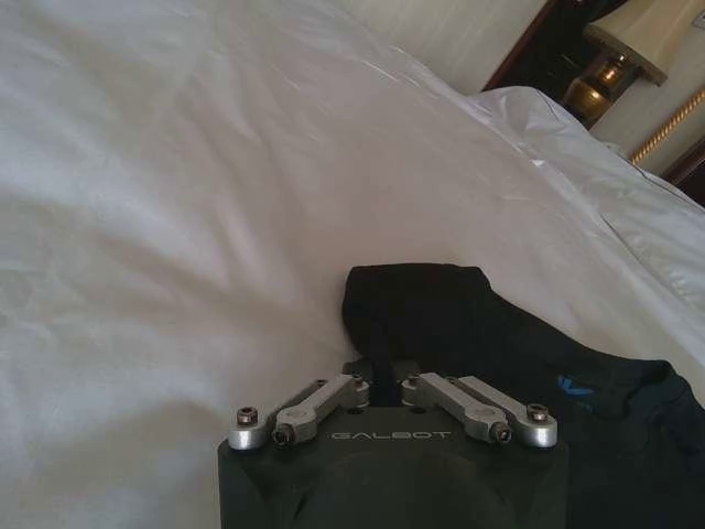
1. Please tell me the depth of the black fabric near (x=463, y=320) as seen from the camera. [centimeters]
around 26.1 cm
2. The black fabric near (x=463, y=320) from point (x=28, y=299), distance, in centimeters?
around 21.1 cm
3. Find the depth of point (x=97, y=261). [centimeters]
around 14.8 cm
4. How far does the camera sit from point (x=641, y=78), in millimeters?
around 2095 mm
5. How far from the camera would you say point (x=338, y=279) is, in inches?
around 9.1 in
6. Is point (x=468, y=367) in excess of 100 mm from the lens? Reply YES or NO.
YES
